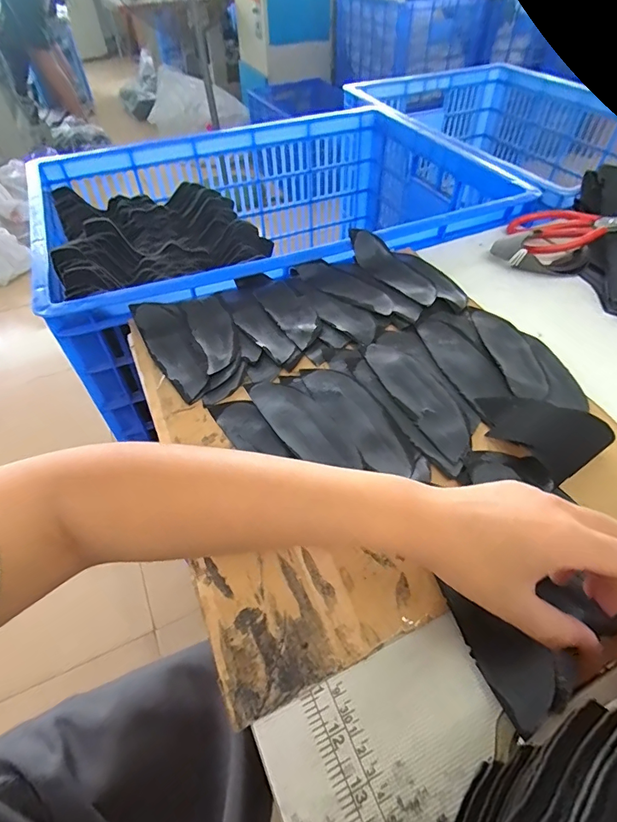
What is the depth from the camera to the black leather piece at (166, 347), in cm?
44.0
